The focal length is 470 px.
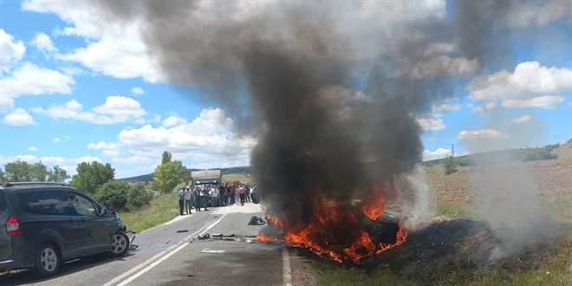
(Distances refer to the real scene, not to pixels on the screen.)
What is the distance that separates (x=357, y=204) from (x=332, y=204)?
0.74 metres

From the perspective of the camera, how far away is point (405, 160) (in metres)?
13.0

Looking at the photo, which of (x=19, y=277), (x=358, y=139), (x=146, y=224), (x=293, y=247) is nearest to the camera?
(x=19, y=277)

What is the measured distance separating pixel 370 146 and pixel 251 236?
4.19 meters

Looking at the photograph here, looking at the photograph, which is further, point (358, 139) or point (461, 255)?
point (358, 139)

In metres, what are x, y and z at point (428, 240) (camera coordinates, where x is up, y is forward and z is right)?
(-1.97, 9.41, 2.88)

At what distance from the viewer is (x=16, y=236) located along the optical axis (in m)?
7.84

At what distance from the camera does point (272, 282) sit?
7188 mm

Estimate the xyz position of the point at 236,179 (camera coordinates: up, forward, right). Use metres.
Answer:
(-3.31, 41.97, -4.48)

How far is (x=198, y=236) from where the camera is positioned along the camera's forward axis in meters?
13.2

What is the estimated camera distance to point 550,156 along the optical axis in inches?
1416

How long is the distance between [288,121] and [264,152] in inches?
43.9

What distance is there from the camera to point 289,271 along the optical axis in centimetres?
797

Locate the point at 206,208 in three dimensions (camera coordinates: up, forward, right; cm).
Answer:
(-377, 2688, -457)

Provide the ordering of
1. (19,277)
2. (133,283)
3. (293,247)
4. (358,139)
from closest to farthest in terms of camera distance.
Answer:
(133,283) < (19,277) < (293,247) < (358,139)

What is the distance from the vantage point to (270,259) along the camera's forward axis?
30.5 ft

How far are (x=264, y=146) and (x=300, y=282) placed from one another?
6.73 m

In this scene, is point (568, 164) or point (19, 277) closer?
point (19, 277)

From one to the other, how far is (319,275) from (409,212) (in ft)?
25.4

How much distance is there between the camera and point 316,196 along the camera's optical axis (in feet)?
40.9

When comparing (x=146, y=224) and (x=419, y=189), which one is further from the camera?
(x=146, y=224)

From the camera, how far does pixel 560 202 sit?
11688 mm

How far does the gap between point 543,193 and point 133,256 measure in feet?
40.3
